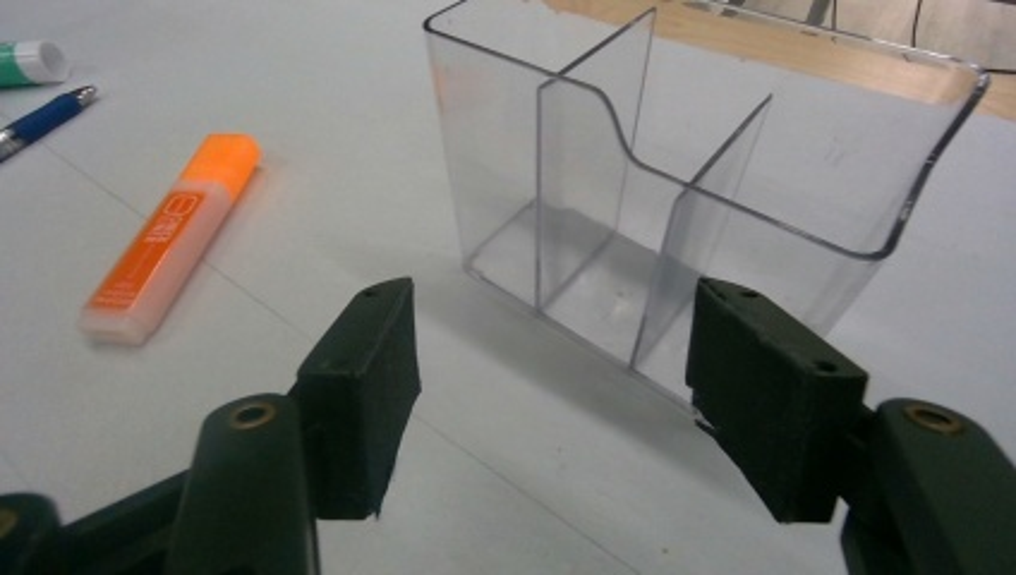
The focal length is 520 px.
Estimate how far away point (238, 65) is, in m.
0.35
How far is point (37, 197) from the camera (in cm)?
26.5
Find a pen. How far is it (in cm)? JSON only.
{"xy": [65, 106], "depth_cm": 30.7}
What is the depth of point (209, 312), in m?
0.21
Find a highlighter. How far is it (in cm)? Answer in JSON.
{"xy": [125, 310], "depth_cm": 19.5}
